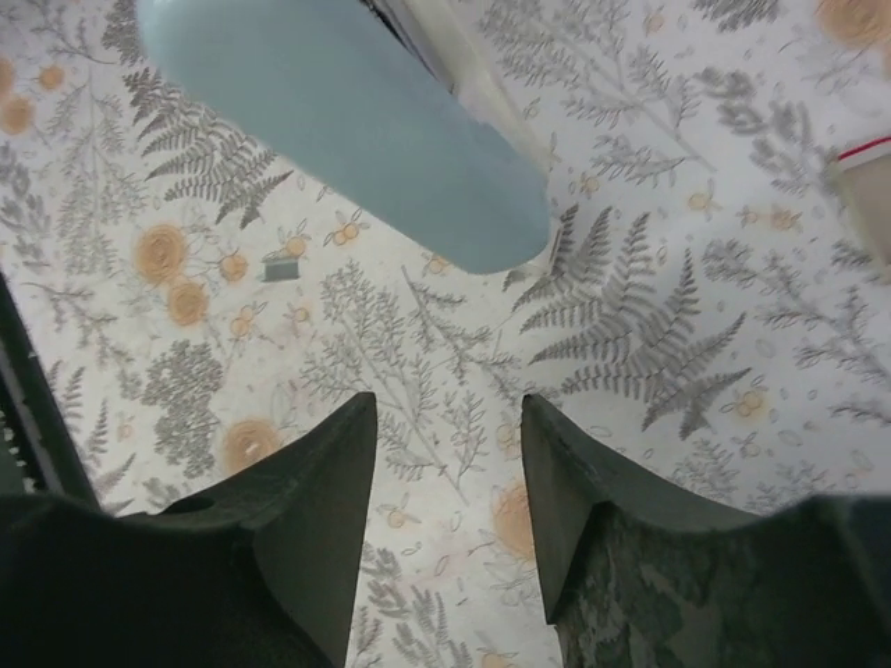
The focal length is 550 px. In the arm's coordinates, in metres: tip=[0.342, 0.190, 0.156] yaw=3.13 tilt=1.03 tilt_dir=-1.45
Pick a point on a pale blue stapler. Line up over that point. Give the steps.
Pale blue stapler: pixel (376, 93)
Going straight down, the gripper lands at: (512, 413)
Error right in the image ≈ 0.001 m
Error up in the image ≈ 0.053 m
Image right, in the arm's axes = (cos(yaw), sin(yaw)) = (cos(3.13), sin(3.13)) = (-1.000, 0.012)
Image up, in the arm's axes = (-sin(yaw), cos(yaw)) = (-0.012, -1.000)
Move = error right × image right + error up × image up = 0.001 × (-1.000, 0.012) + 0.053 × (-0.012, -1.000) = (-0.002, -0.053) m
Goal = tip + move = (0.342, 0.190) + (-0.002, -0.053) = (0.340, 0.137) m
Length of the move = √((-0.002)² + (-0.053)²) = 0.053 m
Lined up before moving (within 0.02 m)? 0.053 ≥ 0.02, so no
